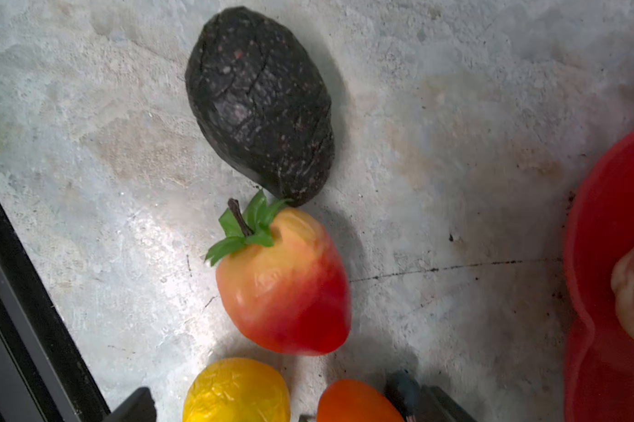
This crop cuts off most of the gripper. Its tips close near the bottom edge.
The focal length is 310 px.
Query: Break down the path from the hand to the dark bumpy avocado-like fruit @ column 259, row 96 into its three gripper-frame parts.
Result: Left by 0.8 cm, up by 7.7 cm and forward by 6.7 cm
